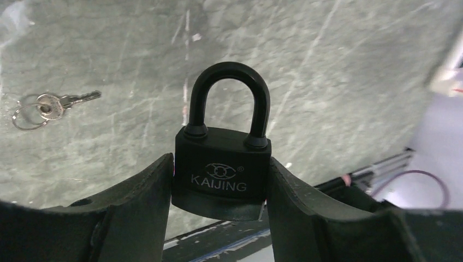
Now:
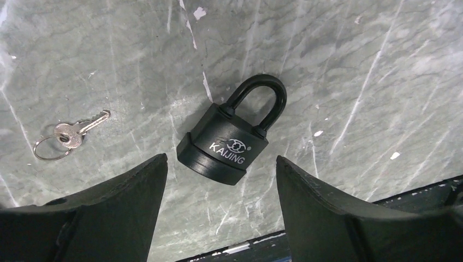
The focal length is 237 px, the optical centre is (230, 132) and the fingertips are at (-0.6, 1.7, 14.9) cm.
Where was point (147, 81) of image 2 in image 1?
[143, 74]
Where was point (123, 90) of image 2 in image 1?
[121, 77]
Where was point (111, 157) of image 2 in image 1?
[82, 136]
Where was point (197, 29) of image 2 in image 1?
[192, 47]
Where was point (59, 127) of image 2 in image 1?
[43, 97]
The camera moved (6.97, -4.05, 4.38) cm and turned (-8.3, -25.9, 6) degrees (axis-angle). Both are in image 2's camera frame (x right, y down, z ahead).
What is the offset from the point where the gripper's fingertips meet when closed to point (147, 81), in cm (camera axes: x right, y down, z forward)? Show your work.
Match in image 1: (143, 74)
Lens distortion: small
Corrected for the turn = (143, 74) rotated by (8.3, 25.9, -6) degrees = (245, 44)
Shift in x = 245 - 147 = 98 px
Pixels from centre = 245 - 230 = 15 px
Depth = (focal length * move right - pixels from centre * move ahead) / shift = (237 * 6.97 - 15 * 4.38) / 98 = (1651.89 - 65.7) / 98 = 1586.19 / 98 = 16.2 cm
Right of the camera = (x - centre x) * depth / focal length = (147 - 230) * 16.2 / 237 = -5.7 cm
Down from the camera = (y - centre y) * depth / focal length = (81 - 132) * 16.2 / 237 = -3.5 cm
Offset = (right, down, depth) - fingertips = (-5.7, -3.5, 16.2) - (-0.6, 1.7, 14.9) = (-5.1, -5.2, 1.3) cm
If I closed now, would that point be between the fingertips? no
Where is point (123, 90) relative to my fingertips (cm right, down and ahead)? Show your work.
Match in image 1: (121, 77)
Lens distortion: small
Corrected for the turn = (121, 77) rotated by (8.3, 25.9, -6) degrees = (227, 52)
Shift in x = 227 - 123 = 104 px
Pixels from centre = 227 - 230 = -3 px
Depth = (focal length * move right - pixels from centre * move ahead) / shift = (237 * 6.97 - (-3) * 4.38) / 104 = (1651.89 - (-13.14)) / 104 = 1665.03 / 104 = 16.0 cm
Right of the camera = (x - centre x) * depth / focal length = (123 - 230) * 16.0 / 237 = -7.2 cm
Down from the camera = (y - centre y) * depth / focal length = (90 - 132) * 16.0 / 237 = -2.8 cm
Offset = (right, down, depth) - fingertips = (-7.2, -2.8, 16.0) - (-0.6, 1.7, 14.9) = (-6.6, -4.5, 1.1) cm
If I closed now, would that point be between the fingertips? no
